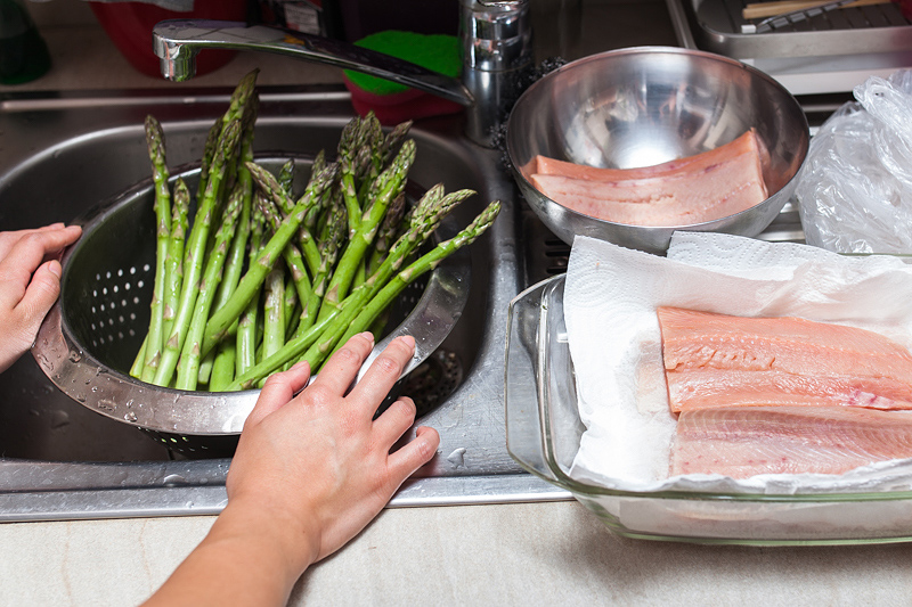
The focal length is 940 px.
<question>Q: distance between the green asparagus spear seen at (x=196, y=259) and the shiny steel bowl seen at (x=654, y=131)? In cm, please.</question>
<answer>35.6 centimetres</answer>
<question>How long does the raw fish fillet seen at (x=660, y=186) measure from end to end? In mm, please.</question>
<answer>153 millimetres</answer>
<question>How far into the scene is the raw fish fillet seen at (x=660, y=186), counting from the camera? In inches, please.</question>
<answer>25.6 inches</answer>
